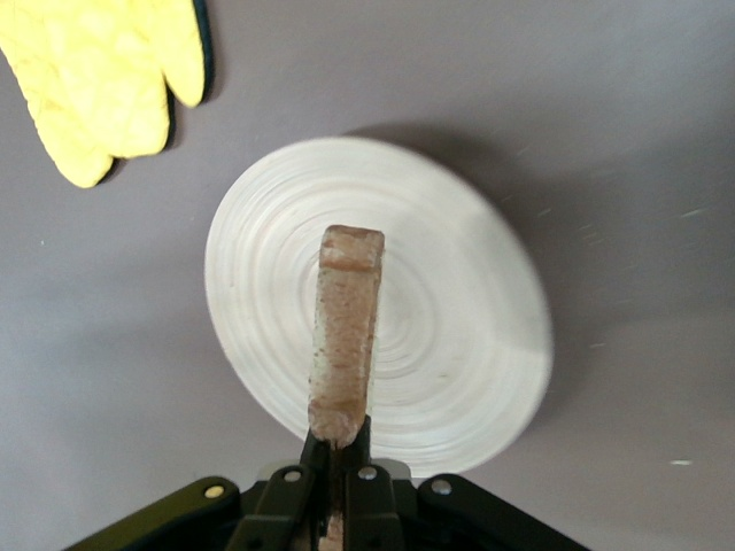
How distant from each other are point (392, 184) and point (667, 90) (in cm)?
17.4

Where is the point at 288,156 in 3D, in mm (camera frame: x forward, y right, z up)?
(333, -61, 91)

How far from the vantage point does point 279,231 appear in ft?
1.254

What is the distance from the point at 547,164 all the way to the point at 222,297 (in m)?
0.311

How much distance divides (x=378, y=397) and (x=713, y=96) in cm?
33.0

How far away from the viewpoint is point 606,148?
0.916 ft

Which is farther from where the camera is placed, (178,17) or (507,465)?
(507,465)

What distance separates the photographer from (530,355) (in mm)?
312

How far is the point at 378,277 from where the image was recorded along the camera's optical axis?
135 millimetres

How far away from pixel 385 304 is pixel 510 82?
0.640ft

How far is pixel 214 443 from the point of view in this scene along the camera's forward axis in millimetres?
593

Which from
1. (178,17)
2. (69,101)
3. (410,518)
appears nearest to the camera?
(410,518)

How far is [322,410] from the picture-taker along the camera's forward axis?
0.136 m

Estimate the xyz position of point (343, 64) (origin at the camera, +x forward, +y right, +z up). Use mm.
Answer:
(328, -19, 158)

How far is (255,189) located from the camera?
1.180ft

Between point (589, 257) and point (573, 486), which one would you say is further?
point (573, 486)

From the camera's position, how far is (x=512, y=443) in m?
0.399

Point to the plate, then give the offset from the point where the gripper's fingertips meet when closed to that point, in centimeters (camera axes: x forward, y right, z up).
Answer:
(459,333), offset (18.8, 8.2, 1.5)

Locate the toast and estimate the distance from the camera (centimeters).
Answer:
(346, 333), 13.3 centimeters
